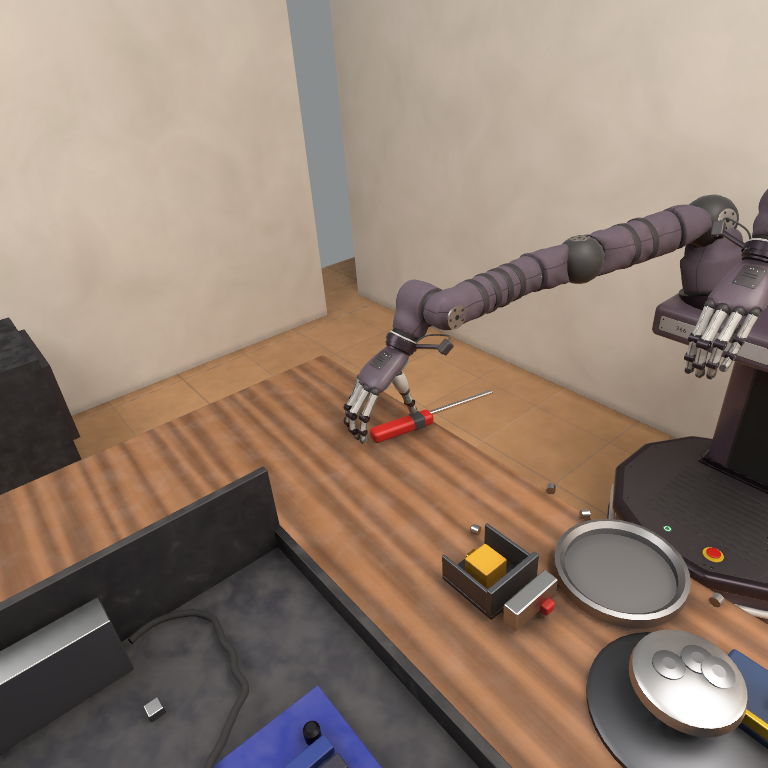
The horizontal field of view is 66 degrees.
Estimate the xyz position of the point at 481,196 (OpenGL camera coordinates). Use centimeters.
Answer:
(42.4, 81.5, -257.8)

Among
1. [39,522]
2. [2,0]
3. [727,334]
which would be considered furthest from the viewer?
[2,0]

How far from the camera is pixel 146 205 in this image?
101.31 inches

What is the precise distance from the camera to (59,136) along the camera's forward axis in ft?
7.466

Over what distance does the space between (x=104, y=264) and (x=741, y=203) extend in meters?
2.408

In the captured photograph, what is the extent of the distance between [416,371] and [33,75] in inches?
75.02

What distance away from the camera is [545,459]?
2232mm

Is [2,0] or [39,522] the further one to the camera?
[2,0]

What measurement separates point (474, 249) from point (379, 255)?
0.748 meters

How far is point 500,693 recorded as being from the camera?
75.9 cm

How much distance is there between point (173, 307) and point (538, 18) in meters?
1.943

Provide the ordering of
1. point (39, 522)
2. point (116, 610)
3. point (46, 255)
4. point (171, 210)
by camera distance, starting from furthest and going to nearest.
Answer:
point (171, 210), point (46, 255), point (39, 522), point (116, 610)

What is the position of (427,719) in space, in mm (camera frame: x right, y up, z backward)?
(53, -408, -721)

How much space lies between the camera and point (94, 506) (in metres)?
1.112

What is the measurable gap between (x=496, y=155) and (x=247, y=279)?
1.360 meters

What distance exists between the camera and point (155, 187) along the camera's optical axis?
2.569 metres

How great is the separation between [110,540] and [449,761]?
2.218 ft

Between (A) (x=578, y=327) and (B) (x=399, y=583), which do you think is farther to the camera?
(A) (x=578, y=327)

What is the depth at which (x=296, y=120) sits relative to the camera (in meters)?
2.865

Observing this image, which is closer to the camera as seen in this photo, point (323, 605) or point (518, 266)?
point (323, 605)

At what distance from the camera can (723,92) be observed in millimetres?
1714

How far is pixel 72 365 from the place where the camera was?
2629 millimetres

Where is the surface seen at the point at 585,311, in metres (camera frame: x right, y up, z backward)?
(0.811, 0.292, -2.386)
